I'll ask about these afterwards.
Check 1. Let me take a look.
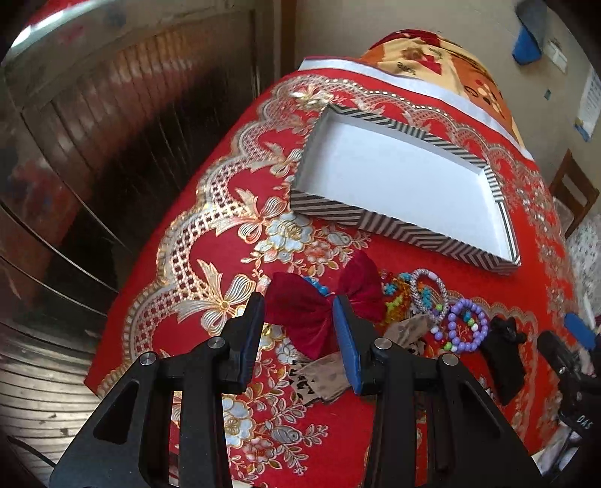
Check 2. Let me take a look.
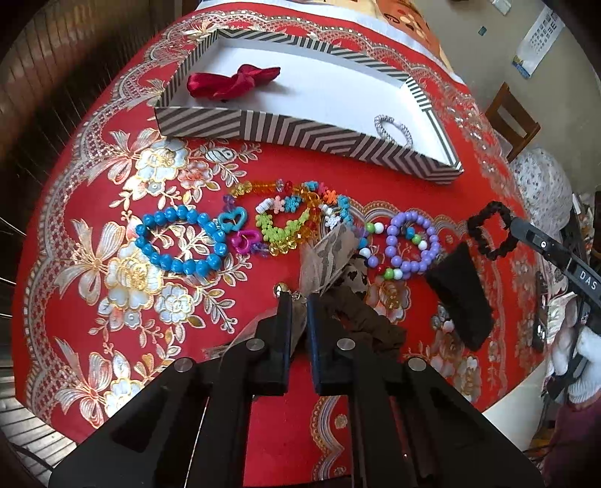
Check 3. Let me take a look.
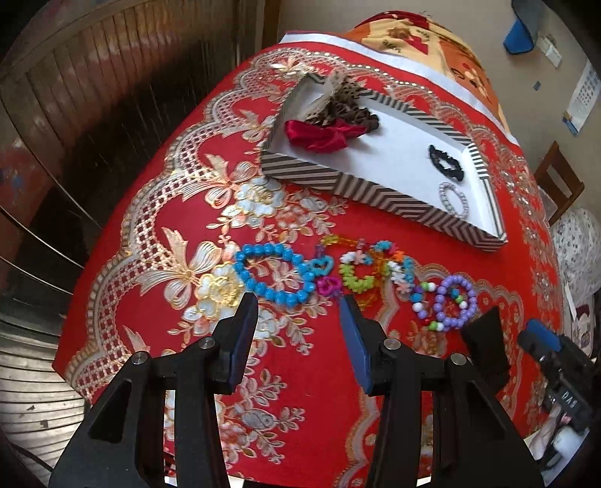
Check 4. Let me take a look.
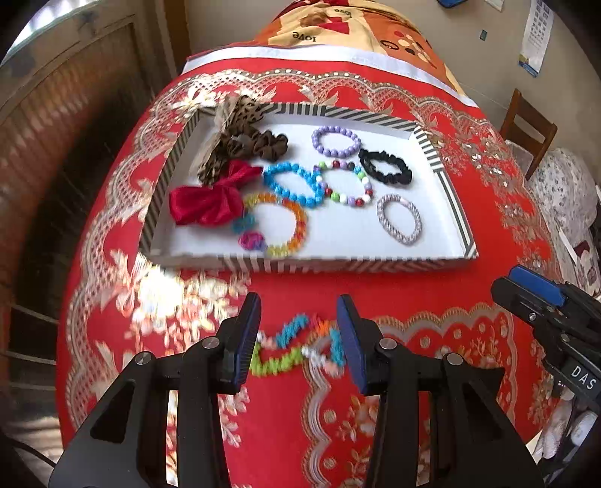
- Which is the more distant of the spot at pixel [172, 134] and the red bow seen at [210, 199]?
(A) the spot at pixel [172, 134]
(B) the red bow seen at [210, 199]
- (A) the spot at pixel [172, 134]
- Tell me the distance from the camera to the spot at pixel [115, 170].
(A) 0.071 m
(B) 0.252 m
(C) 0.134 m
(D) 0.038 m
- (B) 0.252 m
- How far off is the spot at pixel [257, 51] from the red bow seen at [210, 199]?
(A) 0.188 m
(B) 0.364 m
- (B) 0.364 m
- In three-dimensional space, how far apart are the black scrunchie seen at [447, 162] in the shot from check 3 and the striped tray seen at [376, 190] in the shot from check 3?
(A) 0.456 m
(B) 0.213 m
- (B) 0.213 m
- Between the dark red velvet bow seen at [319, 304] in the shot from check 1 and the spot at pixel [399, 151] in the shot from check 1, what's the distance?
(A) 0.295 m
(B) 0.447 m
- (A) 0.295 m
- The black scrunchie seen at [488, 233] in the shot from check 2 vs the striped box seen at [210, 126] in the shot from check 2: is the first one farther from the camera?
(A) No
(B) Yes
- (B) Yes
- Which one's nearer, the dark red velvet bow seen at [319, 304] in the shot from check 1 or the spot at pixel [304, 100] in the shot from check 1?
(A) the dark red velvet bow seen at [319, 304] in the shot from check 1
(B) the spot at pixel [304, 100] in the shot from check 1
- (A) the dark red velvet bow seen at [319, 304] in the shot from check 1
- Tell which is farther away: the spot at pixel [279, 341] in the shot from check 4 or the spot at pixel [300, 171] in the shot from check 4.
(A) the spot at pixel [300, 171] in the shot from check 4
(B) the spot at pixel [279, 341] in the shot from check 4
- (A) the spot at pixel [300, 171] in the shot from check 4
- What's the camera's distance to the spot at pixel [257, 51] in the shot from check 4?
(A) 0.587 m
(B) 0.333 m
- (B) 0.333 m
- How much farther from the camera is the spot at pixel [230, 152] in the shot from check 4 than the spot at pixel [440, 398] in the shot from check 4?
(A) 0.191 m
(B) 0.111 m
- (A) 0.191 m
